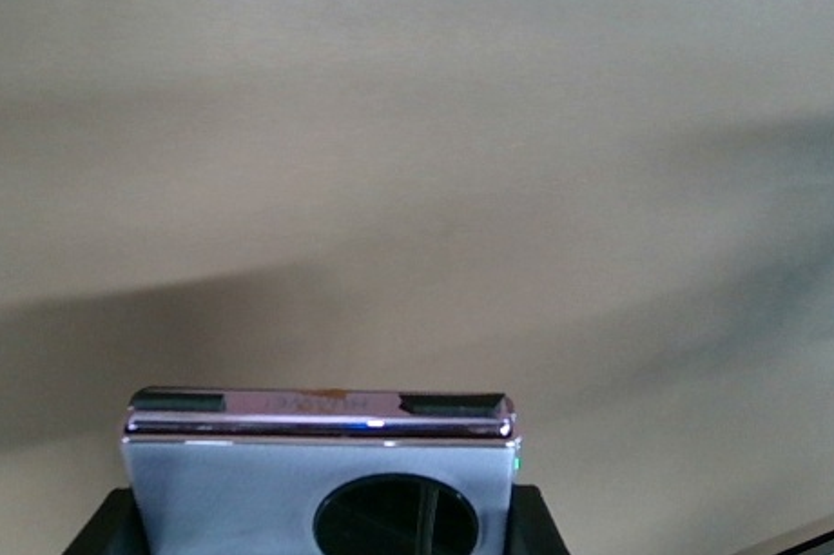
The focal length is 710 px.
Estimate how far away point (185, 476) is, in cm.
13.2
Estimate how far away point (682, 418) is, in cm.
32.6
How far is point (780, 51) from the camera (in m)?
0.256
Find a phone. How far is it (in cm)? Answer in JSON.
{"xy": [327, 525], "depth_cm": 13.6}
